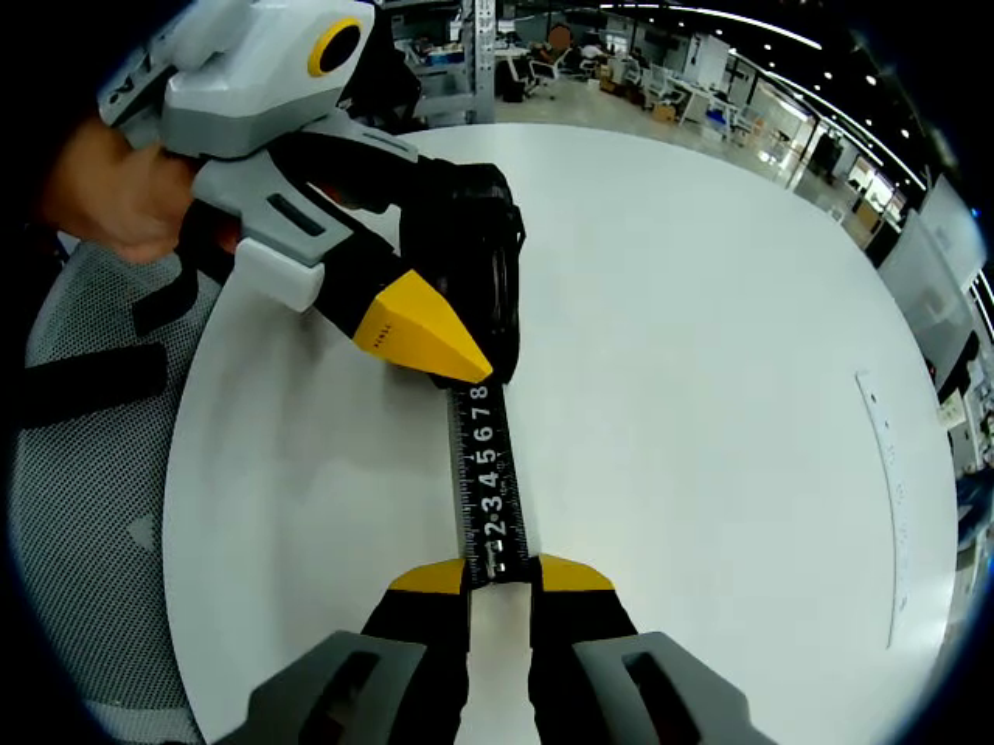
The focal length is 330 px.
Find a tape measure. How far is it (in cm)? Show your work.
Location: (494, 544)
Edges: (457, 489), (516, 481)
Size in pixels = sqrt((516 - 457)^2 + (489 - 481)^2) = 60 px
Physical size ≈ 2.1 cm
Distance from the camera = focal length * physical size / size in pixels = 330 * 2.1 / 60 = 11.6 cm
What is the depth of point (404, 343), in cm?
10.9
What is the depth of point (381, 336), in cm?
10.6
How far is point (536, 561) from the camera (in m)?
0.10
